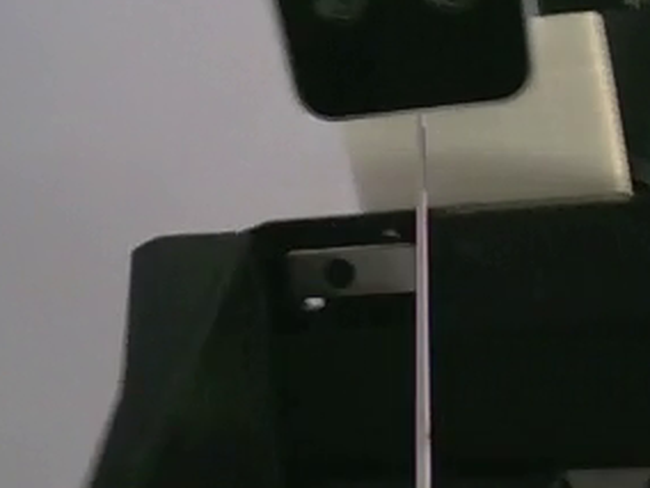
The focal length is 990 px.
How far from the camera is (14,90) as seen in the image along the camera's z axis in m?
0.718

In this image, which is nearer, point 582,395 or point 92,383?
point 582,395

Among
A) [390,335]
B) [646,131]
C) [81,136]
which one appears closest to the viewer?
[390,335]

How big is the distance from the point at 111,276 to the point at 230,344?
0.595 metres

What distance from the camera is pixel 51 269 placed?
73.7 centimetres

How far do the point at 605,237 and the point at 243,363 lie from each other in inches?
2.47

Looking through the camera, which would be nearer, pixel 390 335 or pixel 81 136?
pixel 390 335

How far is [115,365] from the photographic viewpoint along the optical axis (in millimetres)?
745

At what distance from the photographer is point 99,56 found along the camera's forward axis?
2.325 ft

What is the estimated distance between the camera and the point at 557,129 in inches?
6.82

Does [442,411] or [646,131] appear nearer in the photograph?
[442,411]

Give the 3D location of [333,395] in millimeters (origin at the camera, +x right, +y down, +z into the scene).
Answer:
(2, 29, 189)

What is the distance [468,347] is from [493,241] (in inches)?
0.80

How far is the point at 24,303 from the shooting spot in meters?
0.744

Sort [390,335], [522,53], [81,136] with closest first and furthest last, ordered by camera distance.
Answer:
[522,53], [390,335], [81,136]

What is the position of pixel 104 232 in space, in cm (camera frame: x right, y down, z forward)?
(-15.7, -0.7, 72.9)

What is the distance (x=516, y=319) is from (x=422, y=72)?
0.147 feet

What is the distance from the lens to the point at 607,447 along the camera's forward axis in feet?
0.572

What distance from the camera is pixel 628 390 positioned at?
0.562ft

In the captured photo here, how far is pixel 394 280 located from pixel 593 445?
4.7 centimetres

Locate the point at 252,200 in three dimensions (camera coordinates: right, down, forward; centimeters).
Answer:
(-4.9, -3.0, 71.6)

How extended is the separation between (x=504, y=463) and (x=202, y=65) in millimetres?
563

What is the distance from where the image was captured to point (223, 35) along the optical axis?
69.9cm
